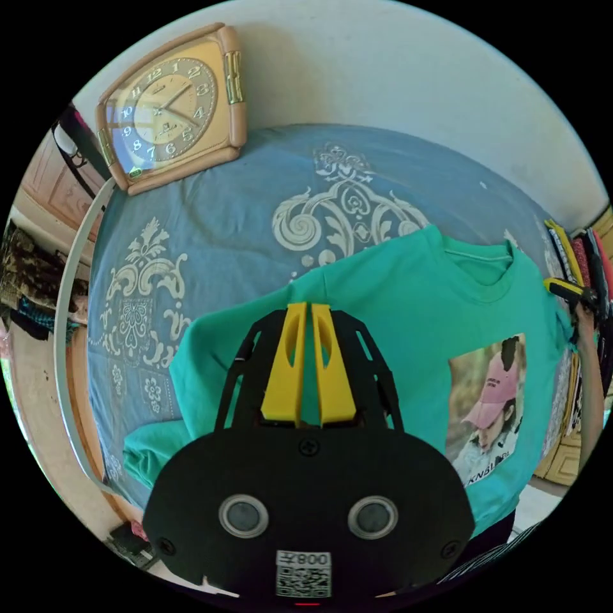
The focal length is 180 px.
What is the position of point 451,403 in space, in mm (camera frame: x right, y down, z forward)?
(207, 130, 190)

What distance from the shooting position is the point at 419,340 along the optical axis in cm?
20.9

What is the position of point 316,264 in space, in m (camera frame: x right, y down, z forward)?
(0.010, -0.067, 0.240)

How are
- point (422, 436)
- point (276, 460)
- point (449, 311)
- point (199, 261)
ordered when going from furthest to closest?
point (199, 261), point (449, 311), point (422, 436), point (276, 460)

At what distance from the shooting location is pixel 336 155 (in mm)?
280

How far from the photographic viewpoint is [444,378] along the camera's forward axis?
0.20 m

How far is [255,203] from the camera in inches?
10.33

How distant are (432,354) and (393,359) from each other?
0.06 m

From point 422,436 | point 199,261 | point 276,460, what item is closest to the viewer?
point 276,460

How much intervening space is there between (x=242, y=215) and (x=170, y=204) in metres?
0.20

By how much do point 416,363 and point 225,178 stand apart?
1.513 ft

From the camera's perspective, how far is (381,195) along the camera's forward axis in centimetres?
25.9

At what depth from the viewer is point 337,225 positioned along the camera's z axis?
0.820ft

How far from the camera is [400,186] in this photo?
0.26 m

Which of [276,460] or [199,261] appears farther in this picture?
[199,261]

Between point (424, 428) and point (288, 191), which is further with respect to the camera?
point (288, 191)

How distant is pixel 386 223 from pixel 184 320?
346 mm

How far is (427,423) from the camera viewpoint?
0.19 m

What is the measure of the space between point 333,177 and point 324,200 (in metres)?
0.07

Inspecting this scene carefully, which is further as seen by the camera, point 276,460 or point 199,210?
point 199,210

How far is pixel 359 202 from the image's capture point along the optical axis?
0.842 feet

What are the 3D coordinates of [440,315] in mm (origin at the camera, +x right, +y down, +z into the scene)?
(187, 3, 214)

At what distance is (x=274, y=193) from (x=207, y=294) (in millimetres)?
199
